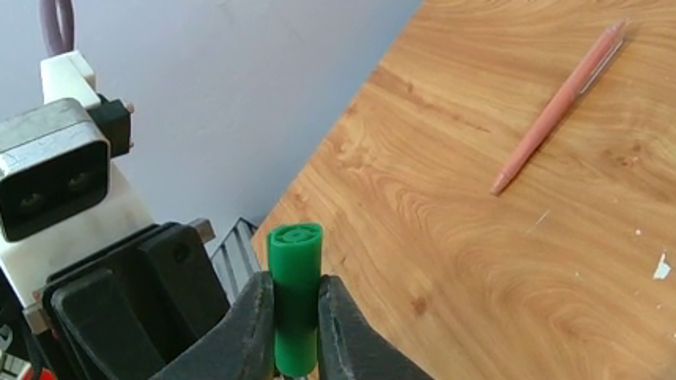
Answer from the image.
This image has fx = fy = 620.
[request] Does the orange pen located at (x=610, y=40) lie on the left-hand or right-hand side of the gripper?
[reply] right
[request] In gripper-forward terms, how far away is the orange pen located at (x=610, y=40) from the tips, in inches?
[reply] around 10.6 inches
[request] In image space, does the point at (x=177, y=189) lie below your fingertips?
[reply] no
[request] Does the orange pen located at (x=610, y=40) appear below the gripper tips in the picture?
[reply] no
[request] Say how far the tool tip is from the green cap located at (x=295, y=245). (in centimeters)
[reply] around 2.1 centimeters
